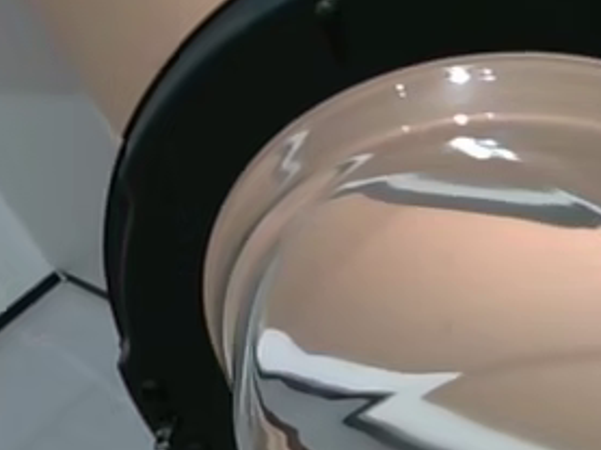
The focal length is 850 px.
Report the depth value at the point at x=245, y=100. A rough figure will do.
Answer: 0.36 m
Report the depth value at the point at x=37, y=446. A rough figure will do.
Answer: 1.26 m
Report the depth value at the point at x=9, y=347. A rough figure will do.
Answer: 1.59 m
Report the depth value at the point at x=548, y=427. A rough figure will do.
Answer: 0.39 m
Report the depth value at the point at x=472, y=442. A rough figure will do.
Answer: 0.41 m
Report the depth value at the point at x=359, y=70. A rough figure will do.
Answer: 0.34 m
